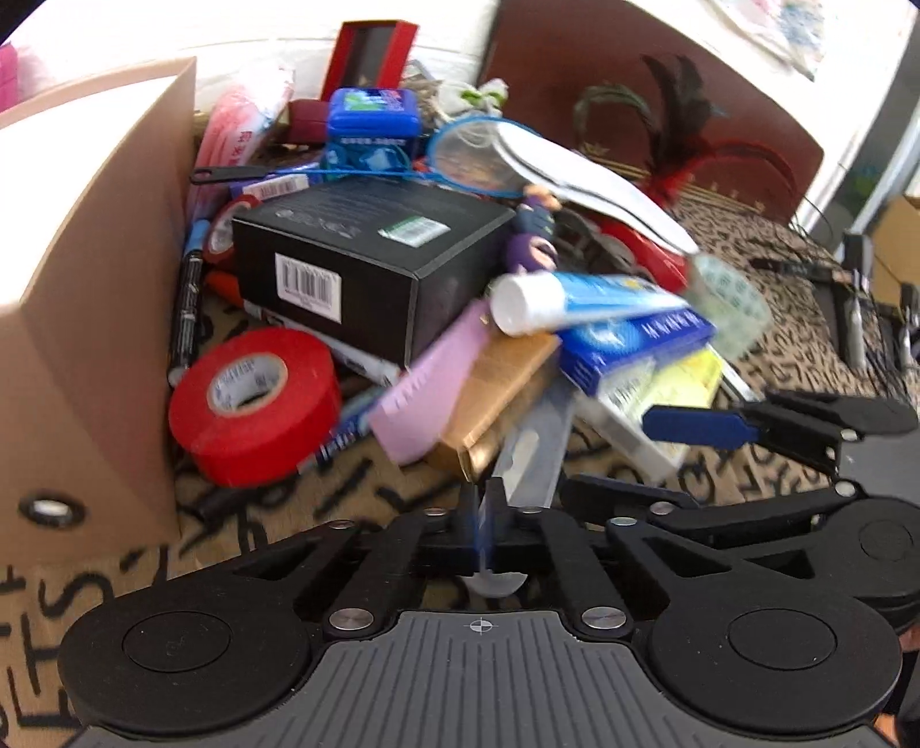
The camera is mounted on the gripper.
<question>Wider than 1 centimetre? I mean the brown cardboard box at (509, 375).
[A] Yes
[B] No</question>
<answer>A</answer>
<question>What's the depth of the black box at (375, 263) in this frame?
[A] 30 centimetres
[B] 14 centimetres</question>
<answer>B</answer>
